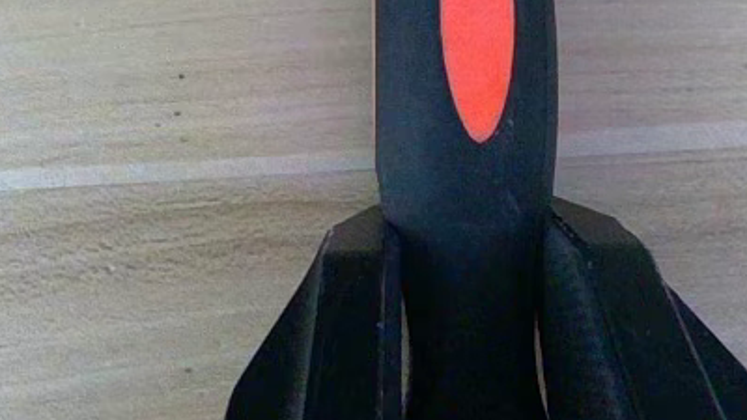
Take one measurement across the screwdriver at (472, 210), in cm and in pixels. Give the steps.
Physical size: about 2.0 cm
Edges: (384, 211), (548, 210)
Apparent size = sqrt((548 - 384)^2 + (211 - 210)^2) = 164 px
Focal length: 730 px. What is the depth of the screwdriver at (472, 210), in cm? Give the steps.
Depth = focal length * physical size / apparent size = 730 * 2.0 / 164 = 8.9 cm
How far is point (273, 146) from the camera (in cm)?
11.1
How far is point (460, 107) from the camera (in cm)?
8.9
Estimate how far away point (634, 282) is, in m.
0.07
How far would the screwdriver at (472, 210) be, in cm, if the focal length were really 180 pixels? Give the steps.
Depth = focal length * physical size / apparent size = 180 * 2.0 / 164 = 2.2 cm
